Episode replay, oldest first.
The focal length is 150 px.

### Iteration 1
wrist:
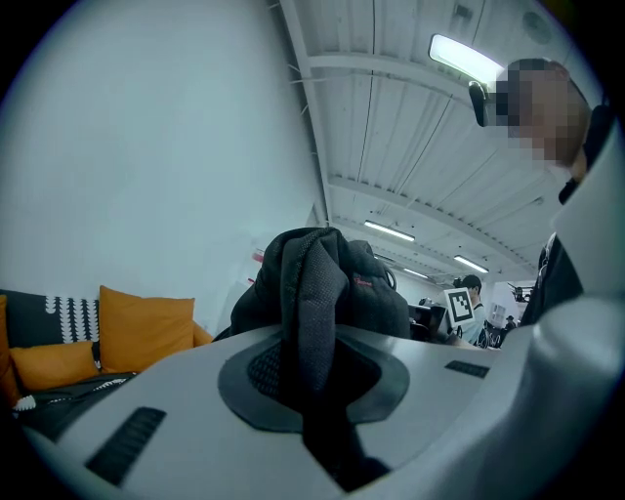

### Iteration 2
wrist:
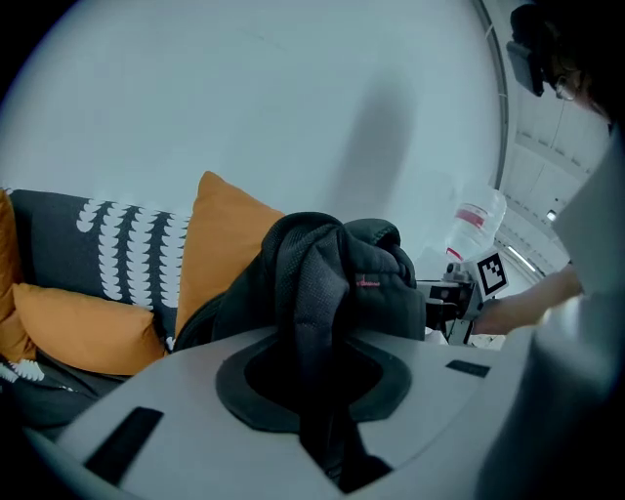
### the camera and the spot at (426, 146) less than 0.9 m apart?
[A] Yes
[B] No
[A]

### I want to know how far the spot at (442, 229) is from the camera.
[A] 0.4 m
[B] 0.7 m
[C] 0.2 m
[B]

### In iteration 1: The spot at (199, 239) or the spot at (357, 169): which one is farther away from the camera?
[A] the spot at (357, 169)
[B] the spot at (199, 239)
[A]

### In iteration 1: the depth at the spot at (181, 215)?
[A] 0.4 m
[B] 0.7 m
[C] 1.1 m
[B]

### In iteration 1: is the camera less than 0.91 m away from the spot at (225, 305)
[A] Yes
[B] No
[B]

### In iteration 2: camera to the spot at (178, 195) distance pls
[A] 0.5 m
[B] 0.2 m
[B]

